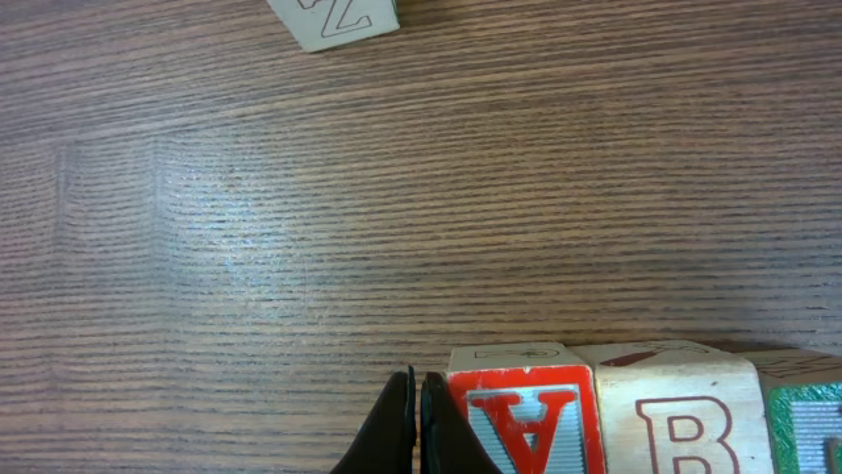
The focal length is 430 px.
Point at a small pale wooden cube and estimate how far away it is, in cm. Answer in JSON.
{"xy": [679, 396], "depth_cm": 7.9}
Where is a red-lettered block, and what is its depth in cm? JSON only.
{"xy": [521, 383], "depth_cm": 8.2}
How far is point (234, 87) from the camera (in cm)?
13.6
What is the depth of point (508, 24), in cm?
12.5
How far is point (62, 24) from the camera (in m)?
0.15
